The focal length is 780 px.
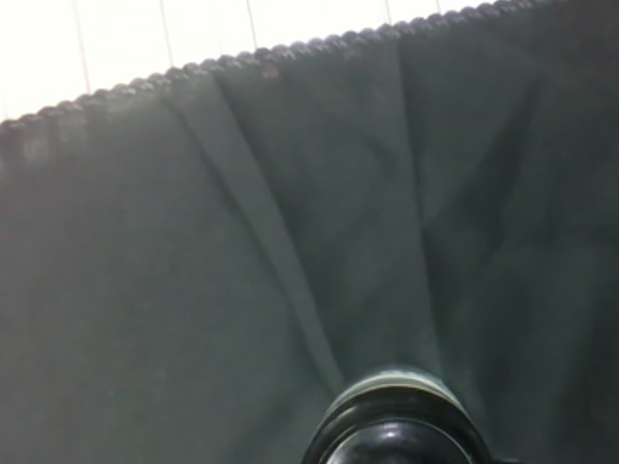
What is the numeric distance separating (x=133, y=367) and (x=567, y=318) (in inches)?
7.70

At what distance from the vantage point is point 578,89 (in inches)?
13.81

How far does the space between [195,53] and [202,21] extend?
0.015m

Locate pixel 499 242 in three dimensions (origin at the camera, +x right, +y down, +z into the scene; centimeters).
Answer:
(8.6, 0.5, 34.9)

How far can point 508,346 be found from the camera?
344 mm

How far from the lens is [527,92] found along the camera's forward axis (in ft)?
1.159

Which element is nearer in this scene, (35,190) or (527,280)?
(527,280)

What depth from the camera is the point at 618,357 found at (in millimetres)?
339

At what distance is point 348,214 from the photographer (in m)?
0.357

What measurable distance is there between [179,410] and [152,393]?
1.5 centimetres

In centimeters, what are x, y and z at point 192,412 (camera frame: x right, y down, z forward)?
(-5.2, 8.0, 35.6)

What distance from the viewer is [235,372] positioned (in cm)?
35.6

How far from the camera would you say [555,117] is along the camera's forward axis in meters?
0.351

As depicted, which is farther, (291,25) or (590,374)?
(291,25)

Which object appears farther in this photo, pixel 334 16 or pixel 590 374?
pixel 334 16

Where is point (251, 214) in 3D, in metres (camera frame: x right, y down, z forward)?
(-0.026, -0.008, 0.361)

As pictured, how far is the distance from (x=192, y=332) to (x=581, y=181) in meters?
0.189

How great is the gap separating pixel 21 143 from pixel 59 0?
68mm

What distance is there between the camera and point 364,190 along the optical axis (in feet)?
1.170

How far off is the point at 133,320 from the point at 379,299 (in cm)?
11.0

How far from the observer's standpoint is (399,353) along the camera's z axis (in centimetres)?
34.9
